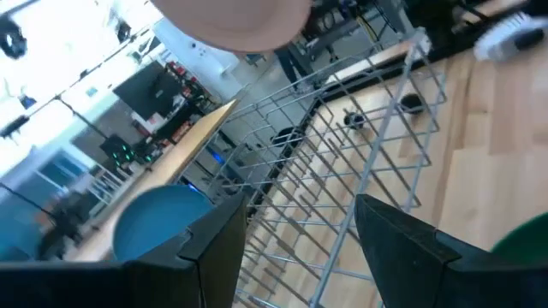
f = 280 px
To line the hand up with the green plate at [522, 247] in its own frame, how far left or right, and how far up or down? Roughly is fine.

Right: 20 cm, then down: 10 cm.

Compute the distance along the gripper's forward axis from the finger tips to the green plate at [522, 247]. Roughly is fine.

10 cm.

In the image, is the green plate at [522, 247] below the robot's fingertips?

Yes.

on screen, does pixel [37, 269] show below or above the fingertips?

Below.

